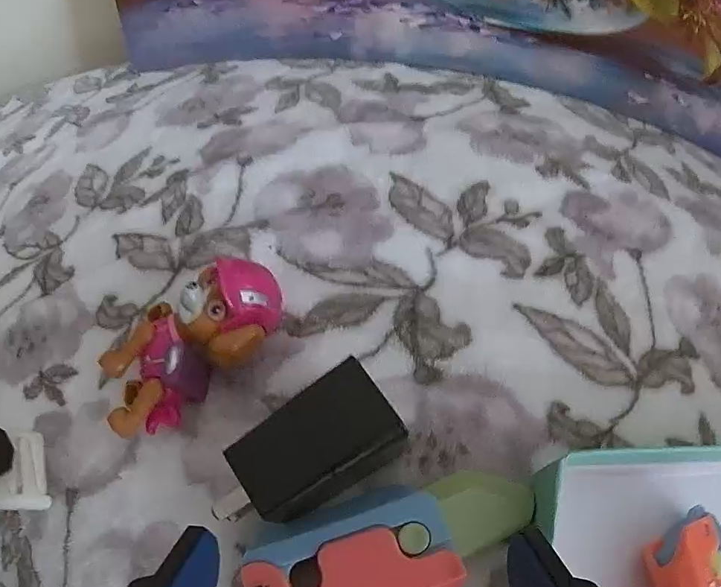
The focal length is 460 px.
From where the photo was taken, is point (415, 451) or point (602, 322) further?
point (602, 322)

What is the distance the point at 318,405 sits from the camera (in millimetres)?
133

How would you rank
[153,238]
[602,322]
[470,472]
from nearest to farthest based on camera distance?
[470,472] → [602,322] → [153,238]

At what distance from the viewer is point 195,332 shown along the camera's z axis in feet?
0.545

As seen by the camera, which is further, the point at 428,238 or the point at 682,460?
the point at 428,238

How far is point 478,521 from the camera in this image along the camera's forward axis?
0.136m

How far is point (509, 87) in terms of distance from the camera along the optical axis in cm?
29.7

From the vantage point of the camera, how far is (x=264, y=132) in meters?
0.271

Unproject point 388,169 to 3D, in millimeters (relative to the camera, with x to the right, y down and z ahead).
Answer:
(15, -69, 245)

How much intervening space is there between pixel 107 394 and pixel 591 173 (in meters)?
0.285

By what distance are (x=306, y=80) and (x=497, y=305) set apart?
21.8cm

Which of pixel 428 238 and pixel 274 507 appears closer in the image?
pixel 274 507

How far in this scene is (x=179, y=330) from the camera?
170 mm

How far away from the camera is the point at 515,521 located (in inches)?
5.42

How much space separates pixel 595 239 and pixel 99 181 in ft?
0.980

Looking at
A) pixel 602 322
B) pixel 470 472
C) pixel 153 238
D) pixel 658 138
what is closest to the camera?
pixel 470 472

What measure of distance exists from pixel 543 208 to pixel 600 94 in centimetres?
14.4

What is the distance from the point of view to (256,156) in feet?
0.845

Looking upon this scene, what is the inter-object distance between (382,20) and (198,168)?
0.168m

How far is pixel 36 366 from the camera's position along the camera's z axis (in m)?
0.191

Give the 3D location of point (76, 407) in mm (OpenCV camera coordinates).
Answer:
(-132, 45, 178)

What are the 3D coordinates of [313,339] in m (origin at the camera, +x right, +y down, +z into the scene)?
(-0.019, 0.019, 0.189)

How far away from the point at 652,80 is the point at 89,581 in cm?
44.2
